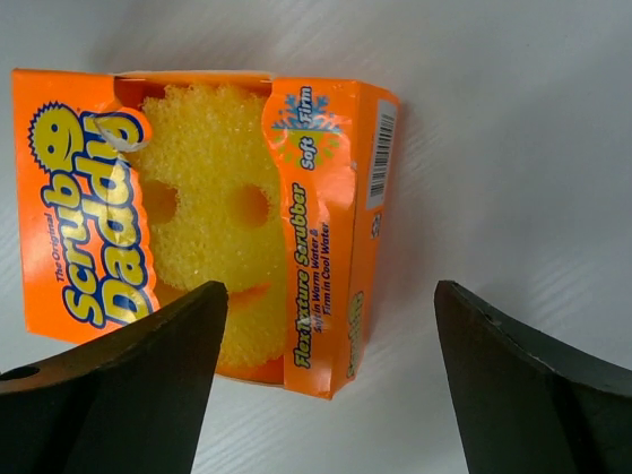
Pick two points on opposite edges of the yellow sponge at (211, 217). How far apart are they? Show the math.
True span ≈ 9.6 cm
Opposite edges: (188, 87), (239, 368)
Apparent span = √((239 - 188)² + (368 - 87)²) = 286 px
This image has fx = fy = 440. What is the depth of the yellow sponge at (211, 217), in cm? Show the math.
Distance = focal length × true span / apparent span = 440 × 9.6 / 286 = 14.8 cm
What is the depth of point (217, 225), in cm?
14.8
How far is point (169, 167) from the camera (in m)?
0.149
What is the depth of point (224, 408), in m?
0.207
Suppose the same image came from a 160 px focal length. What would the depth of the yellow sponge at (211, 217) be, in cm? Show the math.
Distance = focal length × true span / apparent span = 160 × 9.6 / 286 = 5.4 cm
